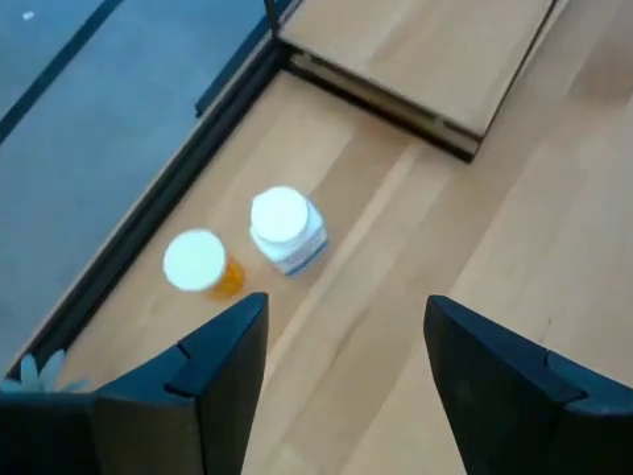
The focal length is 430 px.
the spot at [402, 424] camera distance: 315 millimeters
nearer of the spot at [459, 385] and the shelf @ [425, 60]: the spot at [459, 385]
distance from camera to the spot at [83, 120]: 1457 millimeters
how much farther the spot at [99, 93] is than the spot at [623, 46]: 1099 millimeters
